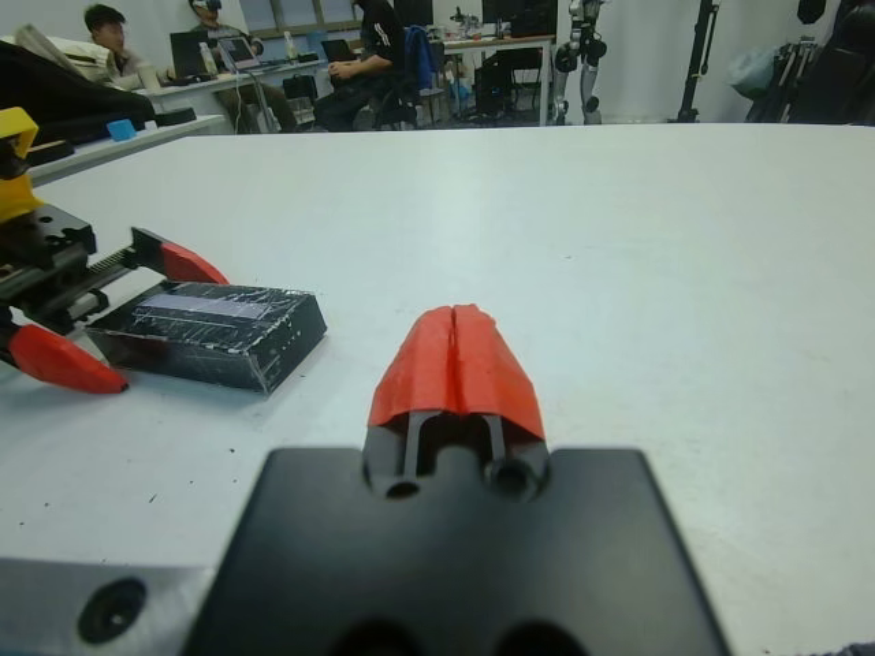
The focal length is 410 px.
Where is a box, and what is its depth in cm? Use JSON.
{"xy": [229, 335], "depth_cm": 19.6}
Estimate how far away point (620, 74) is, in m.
2.585
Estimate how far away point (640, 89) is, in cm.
259.4
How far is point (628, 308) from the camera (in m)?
0.223
